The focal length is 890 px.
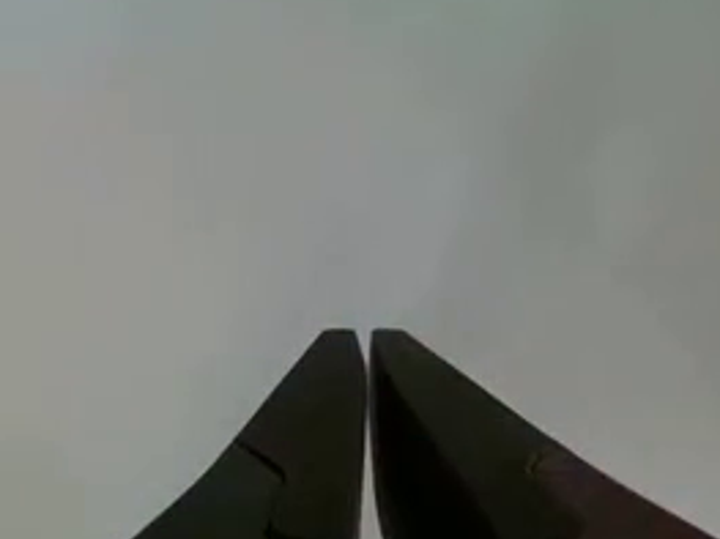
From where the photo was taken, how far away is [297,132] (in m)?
0.21

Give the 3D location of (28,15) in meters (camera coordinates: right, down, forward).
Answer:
(-0.076, -0.058, 0.196)

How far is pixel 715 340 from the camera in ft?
0.73

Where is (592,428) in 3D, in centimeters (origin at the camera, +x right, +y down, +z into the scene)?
(5.4, 3.7, 21.4)

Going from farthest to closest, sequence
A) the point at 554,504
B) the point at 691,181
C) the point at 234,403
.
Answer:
the point at 691,181 > the point at 234,403 > the point at 554,504

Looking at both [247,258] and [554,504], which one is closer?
[554,504]

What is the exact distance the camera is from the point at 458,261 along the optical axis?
21.2 cm

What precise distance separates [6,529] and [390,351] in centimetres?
12.0

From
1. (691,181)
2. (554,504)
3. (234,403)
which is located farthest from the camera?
(691,181)

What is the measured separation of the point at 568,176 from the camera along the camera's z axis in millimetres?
221

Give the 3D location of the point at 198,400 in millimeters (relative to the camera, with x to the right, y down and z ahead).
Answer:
(-35, 28, 194)

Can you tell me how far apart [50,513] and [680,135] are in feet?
0.57

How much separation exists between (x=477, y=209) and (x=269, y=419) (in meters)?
0.14

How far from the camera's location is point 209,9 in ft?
0.68

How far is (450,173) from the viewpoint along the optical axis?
0.703ft

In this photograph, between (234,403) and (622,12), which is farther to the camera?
(622,12)

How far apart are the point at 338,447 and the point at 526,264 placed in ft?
0.48

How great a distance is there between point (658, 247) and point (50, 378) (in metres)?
0.15

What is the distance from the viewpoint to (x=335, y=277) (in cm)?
20.4

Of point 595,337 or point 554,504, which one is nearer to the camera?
point 554,504

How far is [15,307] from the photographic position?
0.19 m

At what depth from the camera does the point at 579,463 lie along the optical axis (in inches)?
2.97

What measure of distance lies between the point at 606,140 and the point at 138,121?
11.5 centimetres
